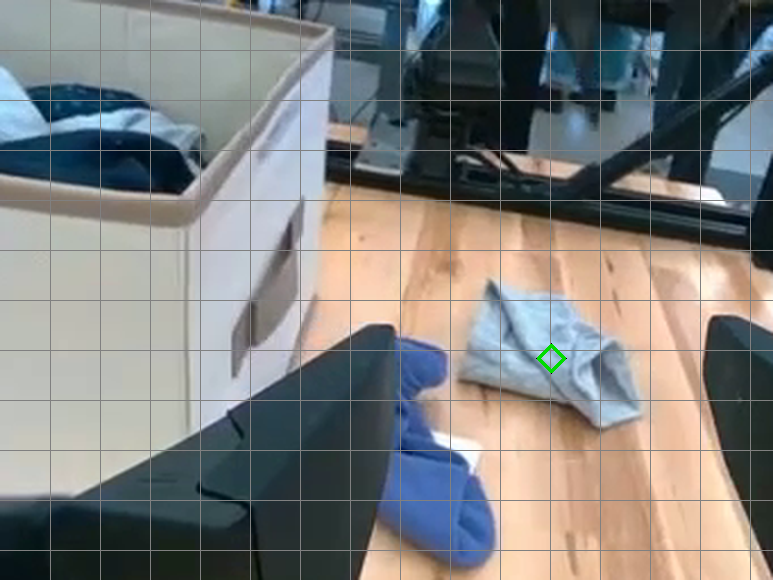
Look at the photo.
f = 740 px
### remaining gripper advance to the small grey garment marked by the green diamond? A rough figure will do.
Counting only the direction the gripper points, the small grey garment marked by the green diamond is ahead of the jaw tips by 0.36 m.

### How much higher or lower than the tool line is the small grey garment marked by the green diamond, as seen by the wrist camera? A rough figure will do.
The up/down offset of the small grey garment marked by the green diamond from the tool axis, in the gripper frame, is 0.20 m down.

